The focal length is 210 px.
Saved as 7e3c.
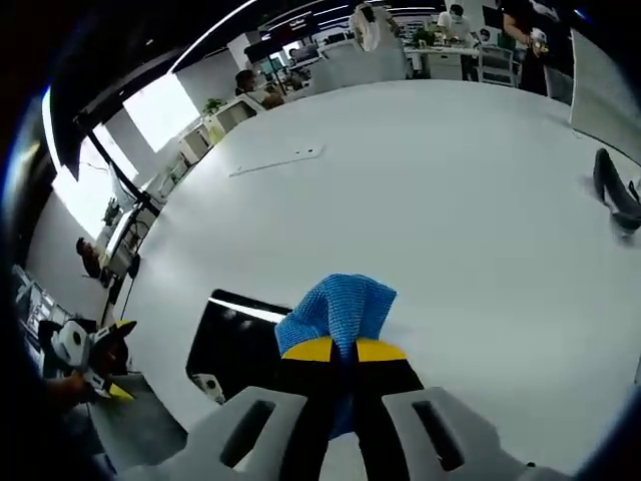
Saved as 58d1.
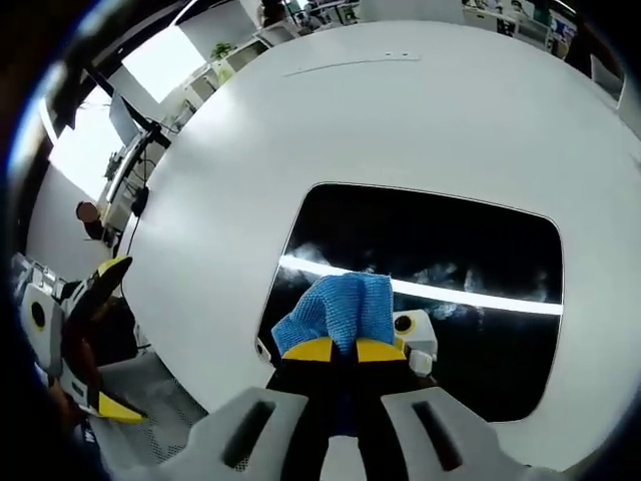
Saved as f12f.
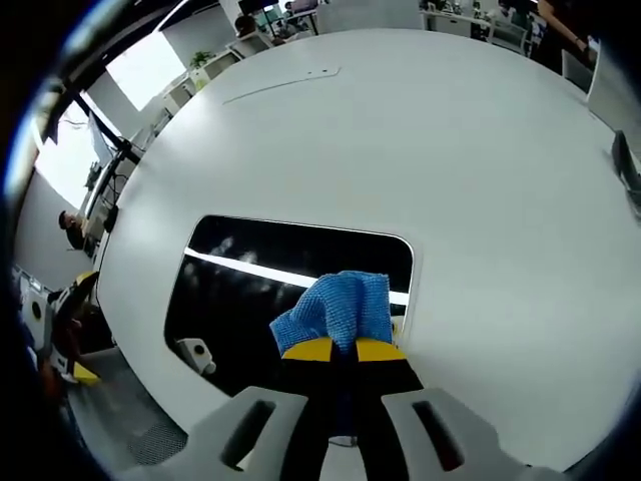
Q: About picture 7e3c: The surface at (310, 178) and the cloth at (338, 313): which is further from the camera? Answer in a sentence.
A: Ranking the surface at (310, 178) and the cloth at (338, 313) by depth, the farther comes out as the surface at (310, 178).
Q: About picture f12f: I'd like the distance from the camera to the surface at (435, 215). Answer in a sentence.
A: Along the camera's viewing axis, the surface at (435, 215) is 15.6 centimetres out.
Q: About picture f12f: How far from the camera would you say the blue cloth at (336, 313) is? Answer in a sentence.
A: The distance from the camera to the blue cloth at (336, 313) is 10.5 centimetres.
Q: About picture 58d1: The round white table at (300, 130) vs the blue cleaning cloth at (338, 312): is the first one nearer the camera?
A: no
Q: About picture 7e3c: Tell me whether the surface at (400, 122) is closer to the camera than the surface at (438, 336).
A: no
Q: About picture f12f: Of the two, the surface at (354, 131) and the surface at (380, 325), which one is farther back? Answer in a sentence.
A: Out of the surface at (354, 131) and the surface at (380, 325), the one further from the camera is the surface at (354, 131).
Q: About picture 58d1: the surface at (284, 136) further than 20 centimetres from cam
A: yes
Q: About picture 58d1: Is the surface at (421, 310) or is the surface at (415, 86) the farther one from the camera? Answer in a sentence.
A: When the surface at (421, 310) and the surface at (415, 86) are compared by camera distance, the farther is the surface at (415, 86).
